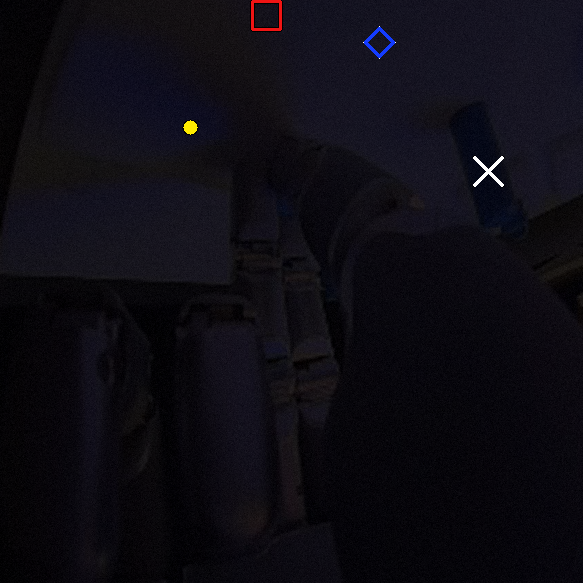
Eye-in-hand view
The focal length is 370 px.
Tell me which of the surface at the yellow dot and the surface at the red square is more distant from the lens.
The surface at the yellow dot is deeper.
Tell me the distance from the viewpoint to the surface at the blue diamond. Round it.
That's 10 centimetres.
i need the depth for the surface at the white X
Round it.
12 centimetres from the camera.
